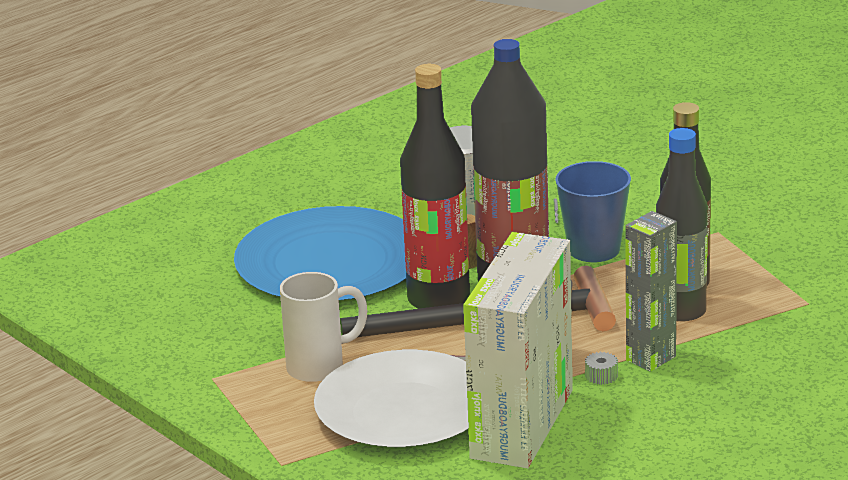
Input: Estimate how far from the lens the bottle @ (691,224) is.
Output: 2.93m
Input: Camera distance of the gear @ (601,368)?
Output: 2.87m
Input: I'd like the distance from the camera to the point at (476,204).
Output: 3.04m
